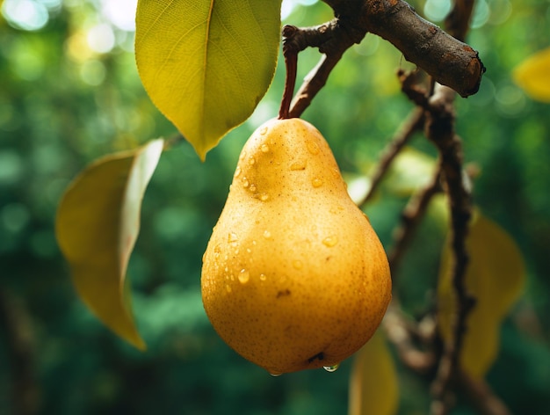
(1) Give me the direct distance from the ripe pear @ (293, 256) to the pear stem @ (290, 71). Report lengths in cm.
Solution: about 7.0 centimetres
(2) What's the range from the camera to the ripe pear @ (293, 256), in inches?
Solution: about 10.1 inches
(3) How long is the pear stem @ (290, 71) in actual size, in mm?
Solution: about 34 millimetres
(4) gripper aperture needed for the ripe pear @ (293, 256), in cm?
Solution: about 6.1 centimetres
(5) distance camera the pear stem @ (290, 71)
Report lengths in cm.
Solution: about 28.1 centimetres
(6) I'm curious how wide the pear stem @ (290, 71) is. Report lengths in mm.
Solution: about 3 millimetres
